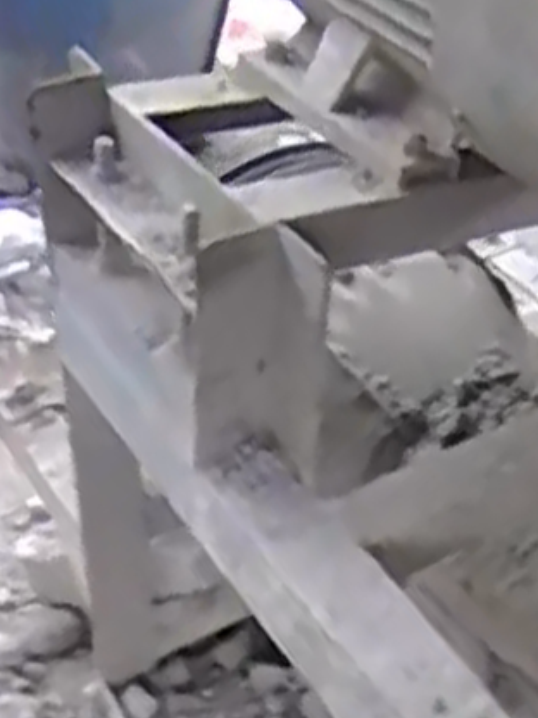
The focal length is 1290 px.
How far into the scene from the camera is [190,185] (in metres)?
0.878

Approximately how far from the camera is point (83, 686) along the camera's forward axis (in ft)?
4.599

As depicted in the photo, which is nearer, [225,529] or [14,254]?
[225,529]

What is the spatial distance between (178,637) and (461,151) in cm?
74.9

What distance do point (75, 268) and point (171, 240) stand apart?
0.170 metres

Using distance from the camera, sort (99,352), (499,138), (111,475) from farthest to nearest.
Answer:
(111,475) → (99,352) → (499,138)

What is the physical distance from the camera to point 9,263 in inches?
79.72

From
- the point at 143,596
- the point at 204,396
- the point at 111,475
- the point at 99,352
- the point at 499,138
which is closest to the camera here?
the point at 499,138

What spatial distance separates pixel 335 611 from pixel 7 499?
3.180 ft

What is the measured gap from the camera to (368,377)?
1.143m

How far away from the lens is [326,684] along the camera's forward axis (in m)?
0.795

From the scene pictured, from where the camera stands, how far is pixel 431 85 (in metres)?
0.873

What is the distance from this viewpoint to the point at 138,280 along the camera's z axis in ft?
3.124

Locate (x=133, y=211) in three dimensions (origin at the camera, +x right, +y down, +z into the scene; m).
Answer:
(-0.094, -0.104, 0.924)

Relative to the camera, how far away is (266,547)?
0.836 m

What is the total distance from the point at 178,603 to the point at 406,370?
0.448 meters

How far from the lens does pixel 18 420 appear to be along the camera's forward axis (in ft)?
4.499

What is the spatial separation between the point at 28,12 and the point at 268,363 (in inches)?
51.29

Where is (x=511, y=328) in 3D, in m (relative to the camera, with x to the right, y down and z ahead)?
(0.233, -0.029, 1.232)

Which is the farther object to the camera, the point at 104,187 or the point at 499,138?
the point at 104,187

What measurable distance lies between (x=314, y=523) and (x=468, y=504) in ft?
0.333

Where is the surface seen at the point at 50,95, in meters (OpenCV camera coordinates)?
(-0.161, -0.195, 0.980)
